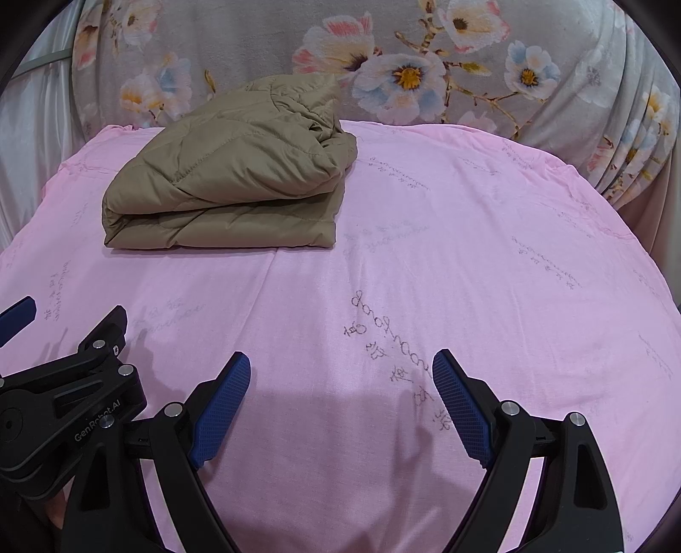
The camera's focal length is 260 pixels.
3D distance between point (450, 434) and point (117, 257):
0.315 m
point (117, 257) distance from viewpoint:
0.194 m
measured distance point (517, 386) to point (230, 415):
0.160 m
